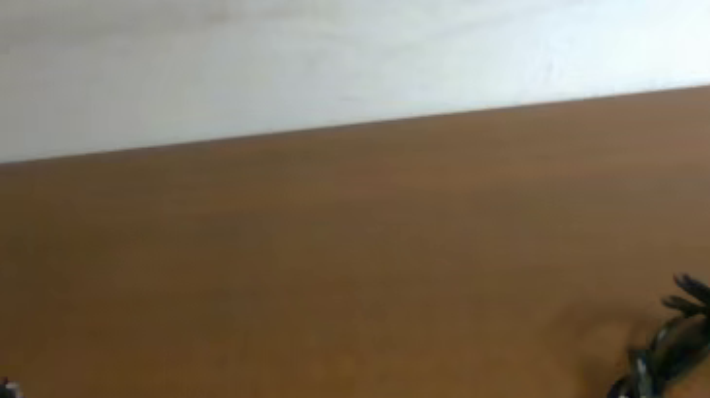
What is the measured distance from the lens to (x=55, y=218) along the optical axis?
1.728 feet

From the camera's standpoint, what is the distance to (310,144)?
23.30 inches

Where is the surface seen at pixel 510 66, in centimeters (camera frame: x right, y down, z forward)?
(14.5, -12.4, 59.7)

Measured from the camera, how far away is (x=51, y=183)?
0.587 metres

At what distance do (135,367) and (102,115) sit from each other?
0.351 metres

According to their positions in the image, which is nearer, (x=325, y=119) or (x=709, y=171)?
(x=709, y=171)

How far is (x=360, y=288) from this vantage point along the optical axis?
1.301ft

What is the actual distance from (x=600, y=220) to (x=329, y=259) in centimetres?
18.4

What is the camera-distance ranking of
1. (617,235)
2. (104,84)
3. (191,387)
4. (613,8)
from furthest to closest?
(104,84), (613,8), (617,235), (191,387)

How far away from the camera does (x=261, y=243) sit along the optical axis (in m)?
0.455

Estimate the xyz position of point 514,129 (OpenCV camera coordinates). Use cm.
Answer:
(14.1, -6.2, 56.7)

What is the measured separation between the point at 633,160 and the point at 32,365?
0.447 metres

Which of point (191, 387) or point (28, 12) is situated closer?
point (191, 387)

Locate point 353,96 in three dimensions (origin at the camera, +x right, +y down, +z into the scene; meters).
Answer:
(-0.003, -0.100, 0.614)

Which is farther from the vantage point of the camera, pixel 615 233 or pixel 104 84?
pixel 104 84

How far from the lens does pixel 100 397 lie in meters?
0.338

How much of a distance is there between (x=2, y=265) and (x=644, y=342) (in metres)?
0.442

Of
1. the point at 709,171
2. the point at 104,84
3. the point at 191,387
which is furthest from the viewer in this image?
the point at 104,84

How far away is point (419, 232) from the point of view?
444mm

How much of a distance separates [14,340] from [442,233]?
0.940 ft

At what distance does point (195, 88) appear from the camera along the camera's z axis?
0.612 meters

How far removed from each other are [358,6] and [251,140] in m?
0.163

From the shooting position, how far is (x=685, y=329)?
12.18 inches
